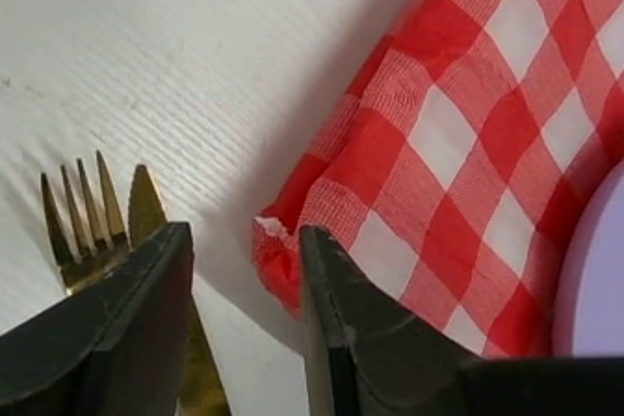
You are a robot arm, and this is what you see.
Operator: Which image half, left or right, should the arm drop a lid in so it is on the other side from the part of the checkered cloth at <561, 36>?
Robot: Left.
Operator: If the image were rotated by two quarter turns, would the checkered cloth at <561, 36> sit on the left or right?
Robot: Left.
